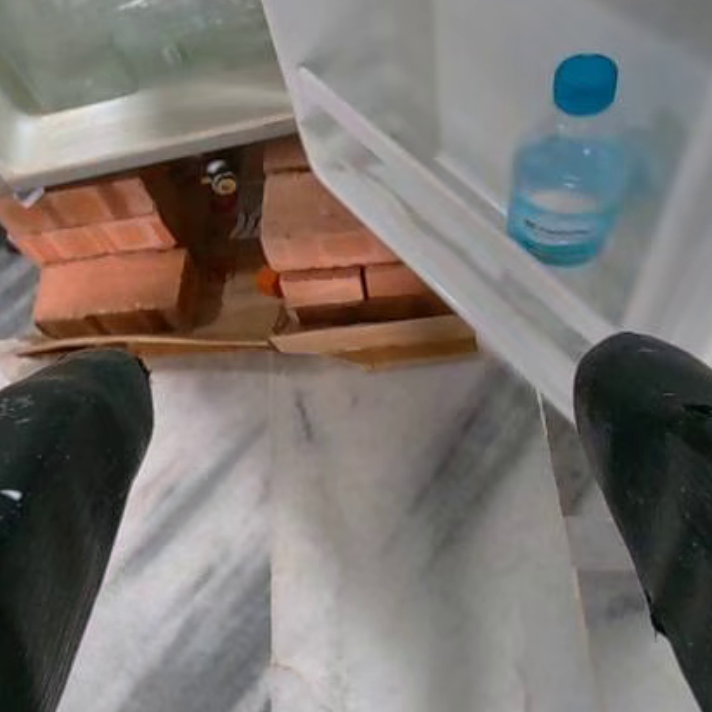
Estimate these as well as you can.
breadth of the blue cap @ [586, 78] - 2.8 centimeters
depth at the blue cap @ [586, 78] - 33.1 centimeters
